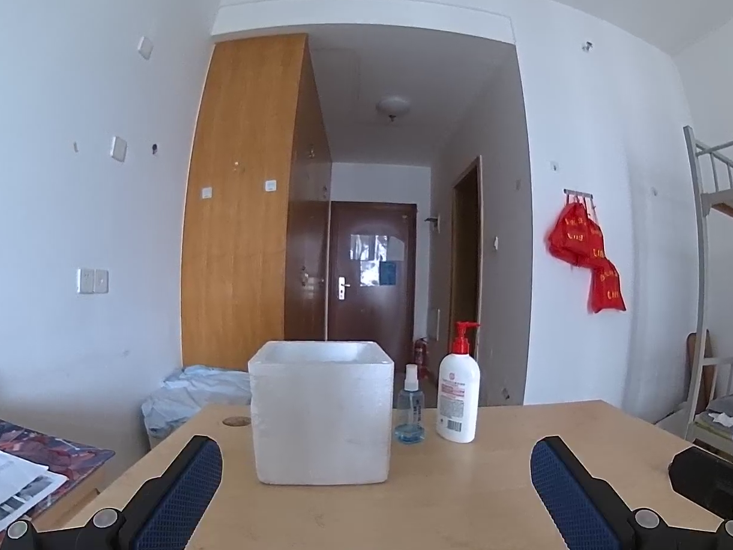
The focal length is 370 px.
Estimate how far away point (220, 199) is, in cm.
174.7
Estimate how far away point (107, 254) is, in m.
1.111
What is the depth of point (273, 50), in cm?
165.8
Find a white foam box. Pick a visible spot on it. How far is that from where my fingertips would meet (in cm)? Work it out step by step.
Where the fingertips would meet: at (374, 427), depth ~ 13.1 cm
White foam box: at (320, 412), depth ~ 42.6 cm
Forward = object depth - fingertip depth = 42.6 - 13.1 = 29.5 cm
Right of the fingertips ~ -6.4 cm
Down from the fingertips ~ 6.2 cm
Distance = sqrt(forward**2 + right**2 + down**2) = sqrt(29.5**2 + (-6.4)**2 + 6.2**2) = 30.8 cm
